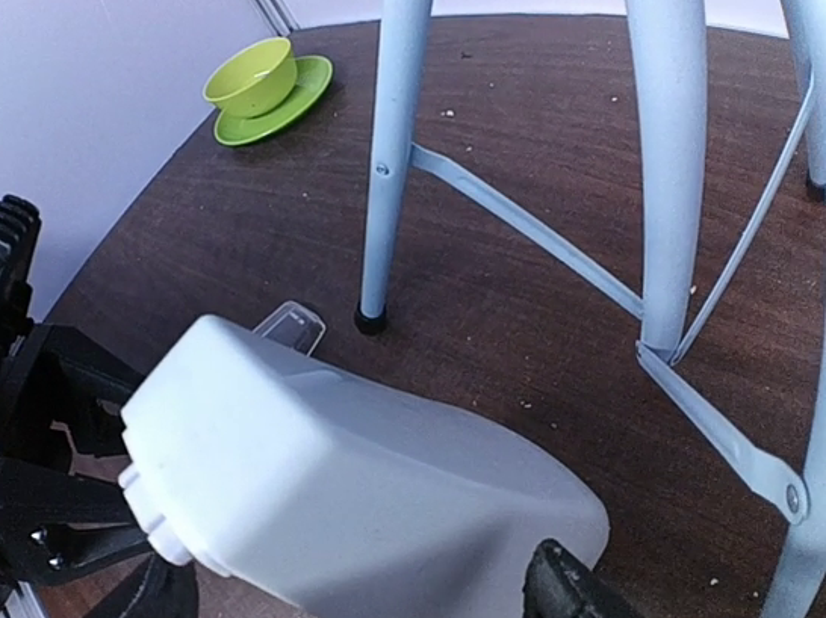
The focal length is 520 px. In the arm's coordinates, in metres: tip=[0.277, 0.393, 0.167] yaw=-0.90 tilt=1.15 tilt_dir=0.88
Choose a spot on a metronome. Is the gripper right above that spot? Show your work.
Metronome: at (344, 484)
Where the gripper would land: (357, 573)
Gap right in the image ≈ 0.014 m, after correcting for the viewing angle (in raw pixels, the point is left of the landing spot)
Gap up in the image ≈ 0.007 m
Image right, in the arm's axes = (cos(yaw), sin(yaw)) = (cos(-0.90), sin(-0.90)) = (0.622, -0.783)
Image up, in the arm's axes = (-sin(yaw), cos(yaw)) = (0.783, 0.622)
Move = gap right · image right + gap up · image up = 0.014 · (0.622, -0.783) + 0.007 · (0.783, 0.622) = (0.014, -0.007) m
Target = tip + move = (0.277, 0.393) + (0.014, -0.007) = (0.291, 0.386) m
Distance to move = √(0.014² + (-0.007)²) = 0.016 m
Lined up (within 0.02 m)? 0.016 < 0.02, so yes
